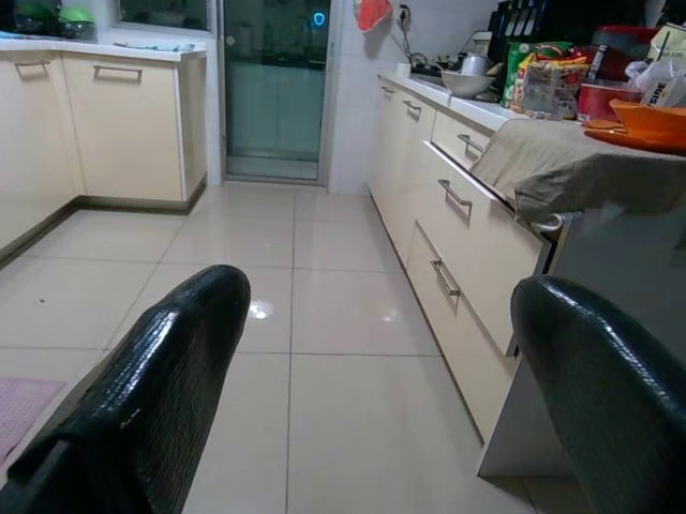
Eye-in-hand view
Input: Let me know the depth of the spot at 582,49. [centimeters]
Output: 102.3 centimeters
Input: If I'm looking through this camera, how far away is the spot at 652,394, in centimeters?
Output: 6.2 centimeters
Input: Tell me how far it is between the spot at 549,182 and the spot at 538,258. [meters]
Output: 0.163 meters
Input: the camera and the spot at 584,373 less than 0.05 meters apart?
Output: no
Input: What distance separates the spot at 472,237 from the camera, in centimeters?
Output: 101.8 centimeters
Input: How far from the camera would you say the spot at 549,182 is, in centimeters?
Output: 63.2 centimeters
